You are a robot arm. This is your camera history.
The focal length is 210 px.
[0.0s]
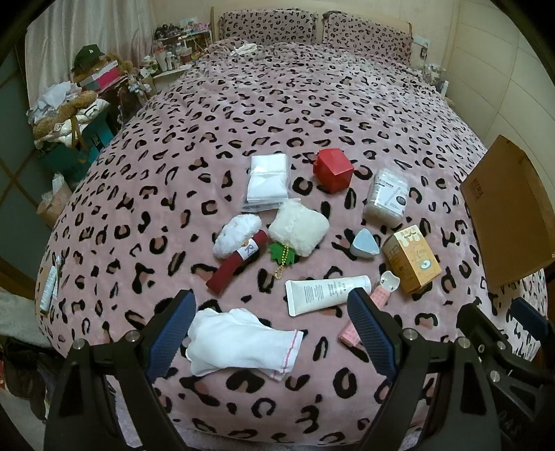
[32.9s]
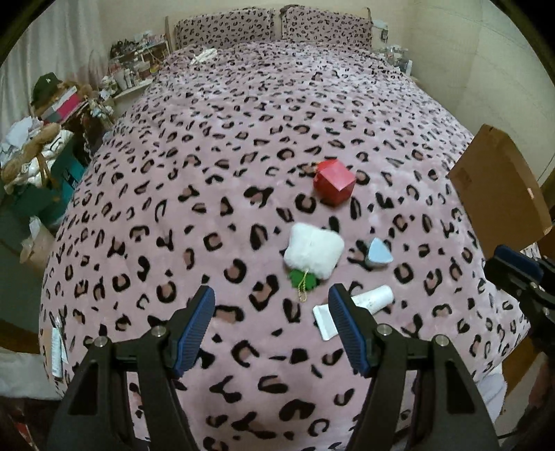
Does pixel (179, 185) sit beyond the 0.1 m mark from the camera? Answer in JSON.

{"estimate": true}

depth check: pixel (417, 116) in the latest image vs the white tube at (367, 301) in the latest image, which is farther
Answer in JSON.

{"estimate": "pixel (417, 116) in the latest image"}

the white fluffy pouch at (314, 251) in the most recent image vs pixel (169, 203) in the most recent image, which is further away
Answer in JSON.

{"estimate": "pixel (169, 203) in the most recent image"}

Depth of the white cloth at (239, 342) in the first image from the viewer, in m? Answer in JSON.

{"estimate_m": 0.191}

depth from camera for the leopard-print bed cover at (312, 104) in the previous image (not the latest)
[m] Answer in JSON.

{"estimate_m": 0.485}

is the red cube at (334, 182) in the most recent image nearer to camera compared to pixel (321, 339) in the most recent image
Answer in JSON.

{"estimate": false}

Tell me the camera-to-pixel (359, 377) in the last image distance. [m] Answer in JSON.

{"estimate_m": 0.198}

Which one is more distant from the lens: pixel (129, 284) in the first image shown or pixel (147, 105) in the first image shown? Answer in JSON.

{"estimate": "pixel (147, 105) in the first image shown"}

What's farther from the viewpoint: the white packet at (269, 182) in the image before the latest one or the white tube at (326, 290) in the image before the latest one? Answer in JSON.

{"estimate": "white packet"}

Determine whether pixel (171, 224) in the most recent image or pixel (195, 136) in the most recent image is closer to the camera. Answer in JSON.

{"estimate": "pixel (171, 224) in the most recent image"}

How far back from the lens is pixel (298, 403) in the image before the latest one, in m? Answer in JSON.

{"estimate_m": 0.178}

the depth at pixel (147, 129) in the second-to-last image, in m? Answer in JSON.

{"estimate_m": 0.460}

